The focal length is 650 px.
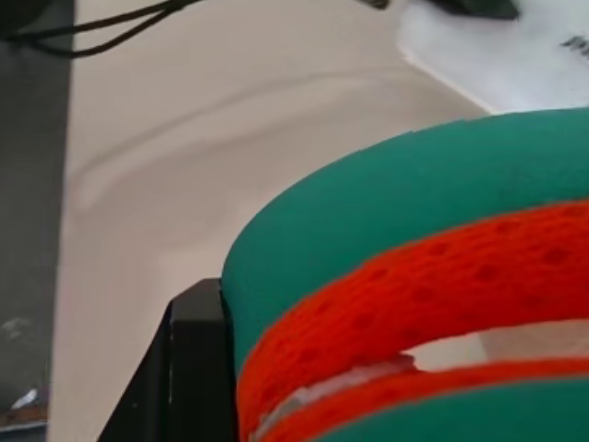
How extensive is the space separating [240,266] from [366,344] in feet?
0.07

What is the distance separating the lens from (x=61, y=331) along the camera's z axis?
12.29 inches

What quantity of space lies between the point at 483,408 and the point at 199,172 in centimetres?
35.2

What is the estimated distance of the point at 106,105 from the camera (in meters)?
0.45

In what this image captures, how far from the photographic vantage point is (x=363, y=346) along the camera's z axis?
64 mm

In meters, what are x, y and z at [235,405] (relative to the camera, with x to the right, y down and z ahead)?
(-0.006, 0.018, 0.064)

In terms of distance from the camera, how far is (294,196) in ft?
0.26

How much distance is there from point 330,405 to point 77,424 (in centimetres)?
25.1

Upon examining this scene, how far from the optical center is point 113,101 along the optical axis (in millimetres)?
453

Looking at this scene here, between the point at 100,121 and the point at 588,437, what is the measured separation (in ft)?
1.39

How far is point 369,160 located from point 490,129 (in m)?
0.01

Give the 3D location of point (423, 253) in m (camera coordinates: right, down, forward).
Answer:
(0.012, 0.003, 0.064)

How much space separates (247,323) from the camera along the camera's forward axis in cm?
7.0

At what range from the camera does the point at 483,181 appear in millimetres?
66

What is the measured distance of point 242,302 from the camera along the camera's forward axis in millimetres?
73

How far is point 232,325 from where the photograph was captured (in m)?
0.07

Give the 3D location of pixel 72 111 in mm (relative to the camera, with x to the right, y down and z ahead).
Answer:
(-159, -79, 446)
